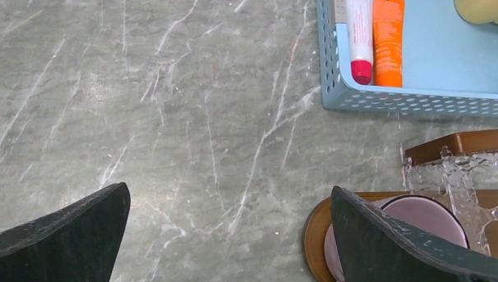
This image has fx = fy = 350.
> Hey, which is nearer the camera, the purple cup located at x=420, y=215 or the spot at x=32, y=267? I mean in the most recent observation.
spot at x=32, y=267
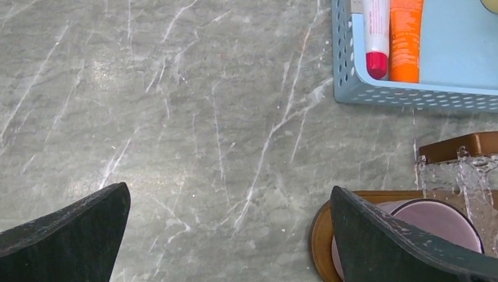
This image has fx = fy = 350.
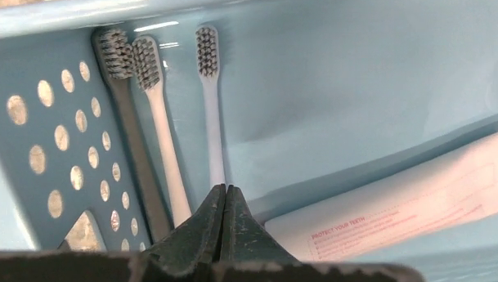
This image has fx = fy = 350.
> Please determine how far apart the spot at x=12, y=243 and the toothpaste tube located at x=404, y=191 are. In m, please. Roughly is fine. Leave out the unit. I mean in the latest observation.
0.16
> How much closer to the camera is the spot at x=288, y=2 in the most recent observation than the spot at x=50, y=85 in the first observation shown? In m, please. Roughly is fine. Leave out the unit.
0.20
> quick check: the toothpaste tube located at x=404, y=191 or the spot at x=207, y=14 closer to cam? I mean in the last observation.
spot at x=207, y=14
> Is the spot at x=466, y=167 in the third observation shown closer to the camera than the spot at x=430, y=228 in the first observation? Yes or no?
Yes
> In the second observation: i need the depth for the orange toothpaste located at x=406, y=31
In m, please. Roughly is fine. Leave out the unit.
0.39
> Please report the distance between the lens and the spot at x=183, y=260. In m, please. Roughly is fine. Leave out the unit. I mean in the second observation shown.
0.33
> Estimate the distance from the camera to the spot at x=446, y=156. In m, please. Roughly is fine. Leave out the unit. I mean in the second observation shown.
0.34
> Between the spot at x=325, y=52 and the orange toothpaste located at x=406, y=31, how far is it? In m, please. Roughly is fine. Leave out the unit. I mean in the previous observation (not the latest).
0.09
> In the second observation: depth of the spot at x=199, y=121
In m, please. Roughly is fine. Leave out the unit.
0.36
